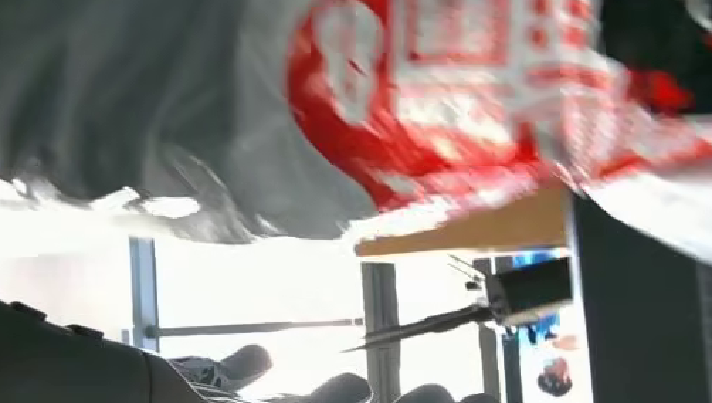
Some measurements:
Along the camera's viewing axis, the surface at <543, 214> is 0.442m out.
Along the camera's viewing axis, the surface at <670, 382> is 0.287m out.
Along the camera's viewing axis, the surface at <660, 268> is 0.294m out.
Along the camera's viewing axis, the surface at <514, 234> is 0.449m out.
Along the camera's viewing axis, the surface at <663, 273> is 0.293m out.
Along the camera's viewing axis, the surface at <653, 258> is 0.295m out.
